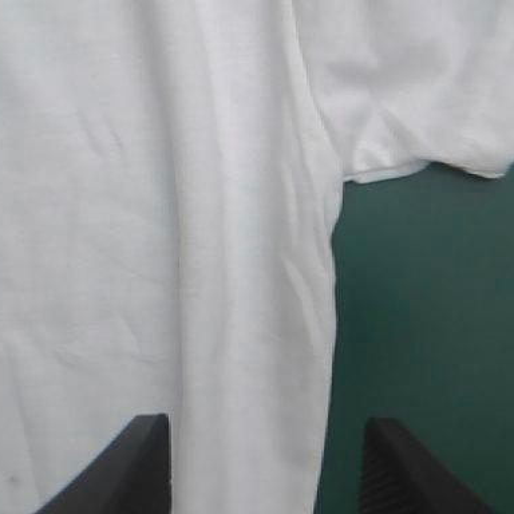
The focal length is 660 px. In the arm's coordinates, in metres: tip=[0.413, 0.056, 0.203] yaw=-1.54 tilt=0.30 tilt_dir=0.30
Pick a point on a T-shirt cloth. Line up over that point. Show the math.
T-shirt cloth: at (86, 193)
Spot straight below the gripper: (288, 355)
Offset right in the image ≈ -0.074 m
Offset up in the image ≈ 0.057 m
Image right, in the arm's axes = (cos(yaw), sin(yaw)) = (cos(-1.54), sin(-1.54)) = (0.031, -1.000)
Image up, in the arm's axes = (-sin(yaw), cos(yaw)) = (1.000, 0.031)
Move = offset right × image right + offset up × image up = -0.074 × (0.031, -1.000) + 0.057 × (1.000, 0.031) = (0.055, 0.076) m
Goal = tip + move = (0.413, 0.056) + (0.055, 0.076) = (0.468, 0.132) m
Distance to move = √(0.055² + 0.076²) = 0.094 m
Lined up before moving (within 0.02 m)? 0.094 ≥ 0.02, so no
